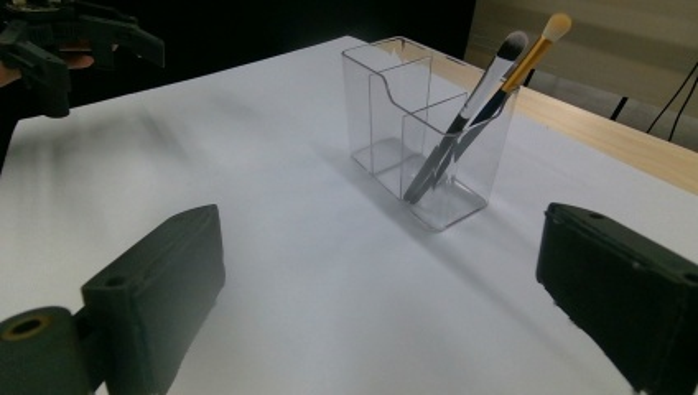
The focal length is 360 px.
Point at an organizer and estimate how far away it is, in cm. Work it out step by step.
Position in the image: (409, 84)
Endpoints: (347, 114), (500, 156)
Size in pixels = √((500 - 347)² + (156 - 114)²) = 159 px
Actual size ≈ 13.0 cm
Depth = focal length · actual size / size in pixels = 360 · 13.0 / 159 = 29.4 cm
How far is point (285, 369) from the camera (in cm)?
19.8
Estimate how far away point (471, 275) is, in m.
0.235
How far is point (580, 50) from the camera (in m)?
1.224
